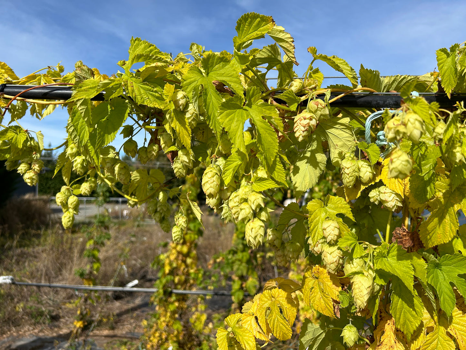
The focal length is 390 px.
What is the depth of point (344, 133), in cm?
54.7
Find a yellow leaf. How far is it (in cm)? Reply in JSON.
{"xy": [319, 290], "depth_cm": 51.7}
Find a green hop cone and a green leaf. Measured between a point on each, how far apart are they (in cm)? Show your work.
Green hop cone: pixel (362, 288), depth ≈ 43.1 cm
Green leaf: pixel (406, 307), depth ≈ 46.4 cm
Gap in the image plane ≈ 7.1 cm
Depth gap = 46.4 − 43.1 = 3.3 cm
Straight-line distance = √(gap in the image plane² + depth gap²) = √(7.1² + 3.3²) = 7.8 cm
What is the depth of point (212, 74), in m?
0.486
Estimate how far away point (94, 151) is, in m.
0.529
